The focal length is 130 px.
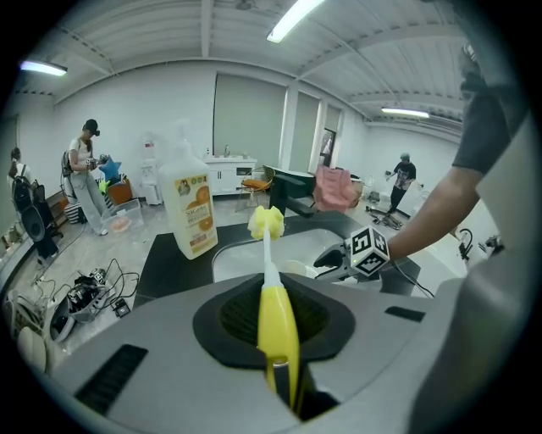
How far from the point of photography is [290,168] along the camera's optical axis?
3140 mm

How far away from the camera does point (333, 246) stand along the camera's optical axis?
339mm

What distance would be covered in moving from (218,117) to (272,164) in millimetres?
1575

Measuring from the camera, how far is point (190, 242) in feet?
0.832

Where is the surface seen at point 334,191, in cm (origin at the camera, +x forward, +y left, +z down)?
(206.6, -113.0, -36.7)

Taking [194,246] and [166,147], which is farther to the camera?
[166,147]

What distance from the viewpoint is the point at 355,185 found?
2488 mm

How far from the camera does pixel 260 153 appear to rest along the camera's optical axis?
108.25 inches

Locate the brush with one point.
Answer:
(275,314)

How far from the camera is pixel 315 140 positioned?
3.043m

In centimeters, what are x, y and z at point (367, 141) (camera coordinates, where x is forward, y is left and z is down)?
(355.0, -350.8, -255.0)

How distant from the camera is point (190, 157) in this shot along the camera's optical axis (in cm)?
20.9

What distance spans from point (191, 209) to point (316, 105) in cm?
390.0

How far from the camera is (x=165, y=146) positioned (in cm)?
180.4

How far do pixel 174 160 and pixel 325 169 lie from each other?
2389 mm

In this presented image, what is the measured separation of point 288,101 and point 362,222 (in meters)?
3.034

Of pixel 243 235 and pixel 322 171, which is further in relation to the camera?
pixel 322 171

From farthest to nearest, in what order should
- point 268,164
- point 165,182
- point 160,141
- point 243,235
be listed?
point 268,164 → point 160,141 → point 243,235 → point 165,182
